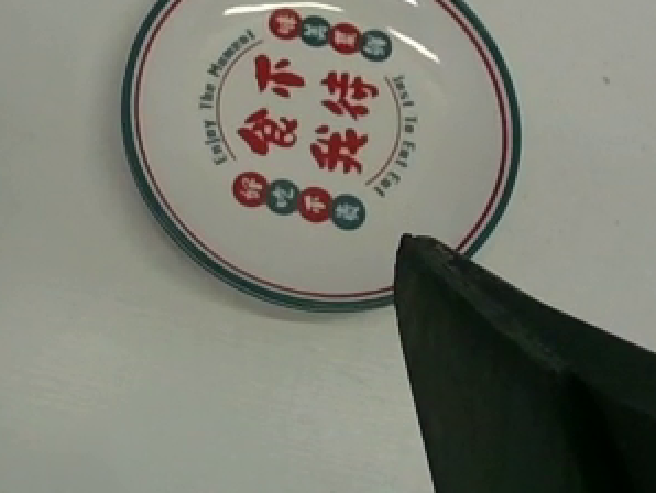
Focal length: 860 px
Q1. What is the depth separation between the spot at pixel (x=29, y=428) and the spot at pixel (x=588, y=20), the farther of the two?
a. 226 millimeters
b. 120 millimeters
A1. b

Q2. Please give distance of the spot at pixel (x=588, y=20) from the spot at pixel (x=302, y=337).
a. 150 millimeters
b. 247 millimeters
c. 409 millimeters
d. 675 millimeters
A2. b

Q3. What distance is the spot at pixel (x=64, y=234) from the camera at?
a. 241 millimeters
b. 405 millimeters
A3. b

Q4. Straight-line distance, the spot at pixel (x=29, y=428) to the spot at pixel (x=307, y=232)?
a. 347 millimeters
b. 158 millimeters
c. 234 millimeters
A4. b

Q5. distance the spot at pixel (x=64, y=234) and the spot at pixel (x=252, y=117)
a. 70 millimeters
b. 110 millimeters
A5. b

